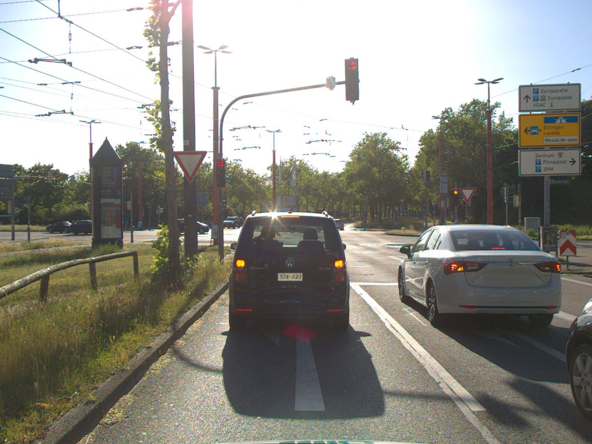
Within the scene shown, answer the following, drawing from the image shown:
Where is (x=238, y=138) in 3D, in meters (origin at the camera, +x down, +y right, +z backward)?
(-5.37, -3.89, -40.36)

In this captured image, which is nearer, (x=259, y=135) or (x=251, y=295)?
(x=251, y=295)

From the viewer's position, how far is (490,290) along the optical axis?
26.6 feet

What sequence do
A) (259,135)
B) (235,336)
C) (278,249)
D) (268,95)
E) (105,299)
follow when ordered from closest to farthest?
(235,336) < (105,299) < (278,249) < (268,95) < (259,135)

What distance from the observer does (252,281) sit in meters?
8.01

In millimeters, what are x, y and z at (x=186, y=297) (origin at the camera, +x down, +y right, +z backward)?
(1242, -1887, -10277)

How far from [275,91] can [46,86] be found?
9.76 m

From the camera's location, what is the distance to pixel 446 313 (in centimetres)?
882

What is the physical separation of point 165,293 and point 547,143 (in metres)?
17.6

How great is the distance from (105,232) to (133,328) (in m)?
23.5

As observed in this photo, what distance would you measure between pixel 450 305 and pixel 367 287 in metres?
5.41

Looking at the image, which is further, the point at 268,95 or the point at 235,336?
the point at 268,95

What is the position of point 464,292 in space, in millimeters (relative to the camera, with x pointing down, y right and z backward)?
(921, 2313, -8232)

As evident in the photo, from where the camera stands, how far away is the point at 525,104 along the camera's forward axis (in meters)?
22.4

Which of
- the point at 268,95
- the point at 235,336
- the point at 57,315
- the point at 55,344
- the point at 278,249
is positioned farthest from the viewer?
the point at 268,95

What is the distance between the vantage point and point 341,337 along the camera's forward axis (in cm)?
785

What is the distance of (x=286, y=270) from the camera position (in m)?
8.00

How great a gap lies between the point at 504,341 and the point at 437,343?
0.89m

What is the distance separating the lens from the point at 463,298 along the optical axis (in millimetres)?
8180

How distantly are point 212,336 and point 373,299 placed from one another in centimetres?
461

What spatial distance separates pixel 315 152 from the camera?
36831mm

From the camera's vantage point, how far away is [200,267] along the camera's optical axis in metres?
14.0

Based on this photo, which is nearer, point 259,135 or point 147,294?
point 147,294
